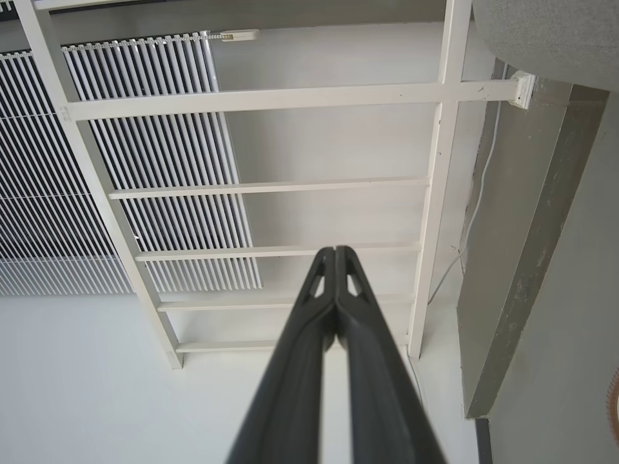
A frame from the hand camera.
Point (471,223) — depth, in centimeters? 87.5 cm
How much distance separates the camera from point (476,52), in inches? 30.8 in
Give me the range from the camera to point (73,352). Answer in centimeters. 120.0 cm
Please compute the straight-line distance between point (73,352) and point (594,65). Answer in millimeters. 1579 mm
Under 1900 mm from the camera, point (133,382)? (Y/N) Y
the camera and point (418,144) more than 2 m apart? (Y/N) N
